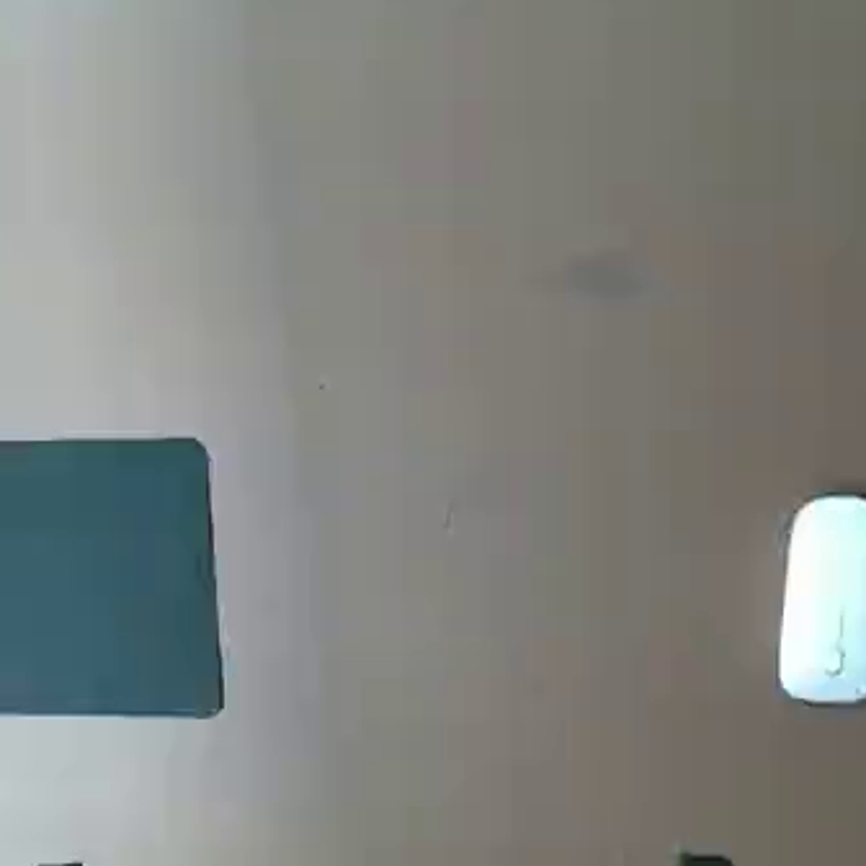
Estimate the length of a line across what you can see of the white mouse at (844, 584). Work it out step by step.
True size ≈ 11.1 cm
Edge pixels: (834, 701), (853, 496)
Apparent size = √((853 - 834)² + (701 - 496)²) = 206 px
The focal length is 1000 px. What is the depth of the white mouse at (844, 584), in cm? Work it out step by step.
Distance = focal length × true size / apparent size = 1000 × 11.1 / 206 = 53.9 cm
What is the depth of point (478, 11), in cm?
51.3
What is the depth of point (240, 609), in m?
0.572
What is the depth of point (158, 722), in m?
0.587
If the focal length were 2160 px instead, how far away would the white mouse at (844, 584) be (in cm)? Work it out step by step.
Distance = focal length × true size / apparent size = 2160 × 11.1 / 206 = 116.4 cm
